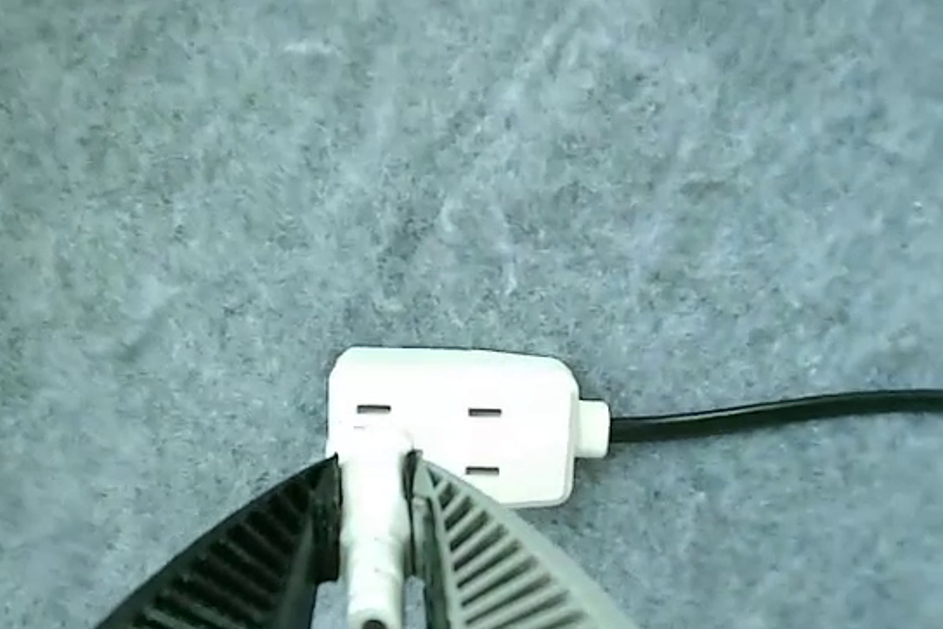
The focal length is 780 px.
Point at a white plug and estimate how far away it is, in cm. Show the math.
Location: (505, 421)
Endpoints: (328, 411), (608, 440)
Size in pixels = sqrt((608 - 328)^2 + (440 - 411)^2) = 281 px
Real size: about 5.8 cm
Distance from the camera = focal length * real size / size in pixels = 780 * 5.8 / 281 = 16.1 cm
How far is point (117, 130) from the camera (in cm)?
17.5
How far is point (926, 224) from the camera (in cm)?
14.9
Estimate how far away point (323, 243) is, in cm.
17.1
